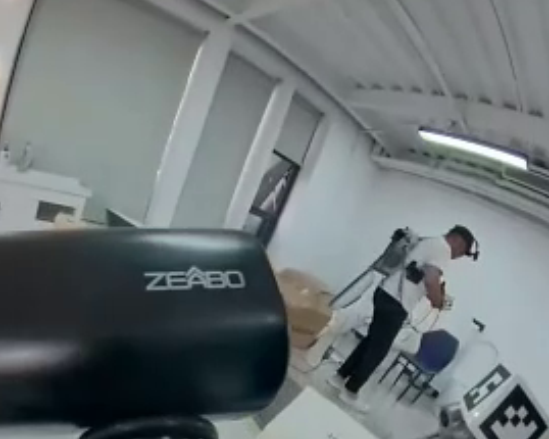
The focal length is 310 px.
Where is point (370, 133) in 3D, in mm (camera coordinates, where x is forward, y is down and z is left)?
(4511, -1152, -1293)

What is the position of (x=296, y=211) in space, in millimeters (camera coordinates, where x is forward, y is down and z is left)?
(4207, -104, -282)

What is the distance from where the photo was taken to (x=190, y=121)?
301.6 cm

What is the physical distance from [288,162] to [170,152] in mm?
1739

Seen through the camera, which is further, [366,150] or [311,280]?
[366,150]

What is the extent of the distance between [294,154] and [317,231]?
1.084 m

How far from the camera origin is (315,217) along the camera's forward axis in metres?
4.473

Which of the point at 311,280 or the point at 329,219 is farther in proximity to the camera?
the point at 329,219

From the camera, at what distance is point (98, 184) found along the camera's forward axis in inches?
102.56

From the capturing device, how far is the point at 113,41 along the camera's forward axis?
96.56 inches

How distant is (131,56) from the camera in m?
2.592

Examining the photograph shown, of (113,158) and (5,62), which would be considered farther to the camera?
(113,158)

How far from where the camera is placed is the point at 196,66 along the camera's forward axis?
3003 millimetres

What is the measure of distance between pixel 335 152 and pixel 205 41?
7.029ft

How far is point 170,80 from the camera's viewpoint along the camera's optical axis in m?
2.904

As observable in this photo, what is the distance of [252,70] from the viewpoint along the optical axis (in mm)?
3465

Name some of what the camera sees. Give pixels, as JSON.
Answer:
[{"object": "barrel", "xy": [84, 329]}]

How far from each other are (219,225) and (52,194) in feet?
6.648
